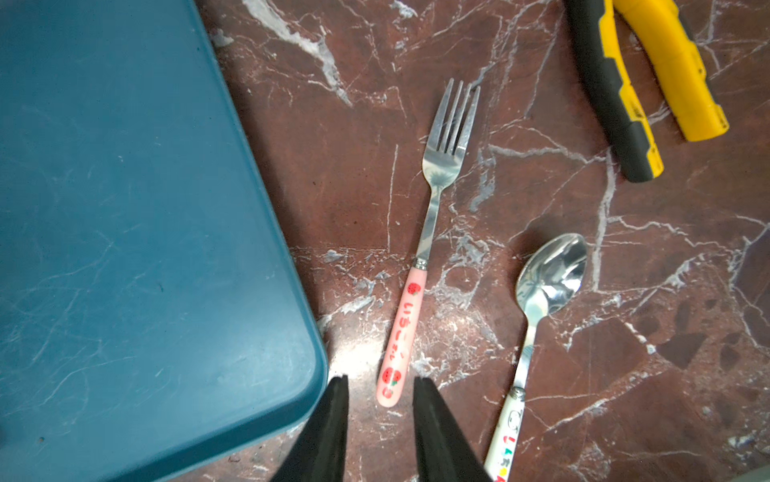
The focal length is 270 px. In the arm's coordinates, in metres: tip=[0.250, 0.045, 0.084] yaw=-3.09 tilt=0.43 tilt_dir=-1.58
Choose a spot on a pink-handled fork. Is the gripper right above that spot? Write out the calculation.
Pink-handled fork: pixel (402, 333)
Going straight down, the gripper lands at: (377, 319)
Gap right in the picture ≈ 0.015 m
Gap up in the picture ≈ -0.004 m
Picture right, in the arm's axes = (cos(yaw), sin(yaw)) = (cos(-3.09), sin(-3.09)) = (-0.999, -0.052)
Picture up, in the arm's axes = (-sin(yaw), cos(yaw)) = (0.052, -0.999)
Move = gap right × picture right + gap up × picture up = 0.015 × (-0.999, -0.052) + (-0.004) × (0.052, -0.999) = (-0.015, 0.003) m
Target = tip + move = (0.250, 0.045) + (-0.015, 0.003) = (0.235, 0.048) m
Length of the move = √((-0.015)² + 0.003²) = 0.015 m
Lined up (within 0.02 m)? 0.015 < 0.02, so yes
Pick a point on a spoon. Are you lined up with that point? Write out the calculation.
Spoon: pixel (549, 275)
Going straight down, the gripper lands at: (377, 319)
Gap right in the picture ≈ 0.099 m
Gap up in the picture ≈ 0.030 m
Picture right, in the arm's axes = (cos(yaw), sin(yaw)) = (cos(-3.09), sin(-3.09)) = (-0.999, -0.052)
Picture up, in the arm's axes = (-sin(yaw), cos(yaw)) = (0.052, -0.999)
Move = gap right × picture right + gap up × picture up = 0.099 × (-0.999, -0.052) + 0.030 × (0.052, -0.999) = (-0.097, -0.035) m
Target = tip + move = (0.250, 0.045) + (-0.097, -0.035) = (0.153, 0.010) m
Length of the move = √((-0.097)² + (-0.035)²) = 0.103 m
Lined up (within 0.02 m)? 0.103 ≥ 0.02, so no
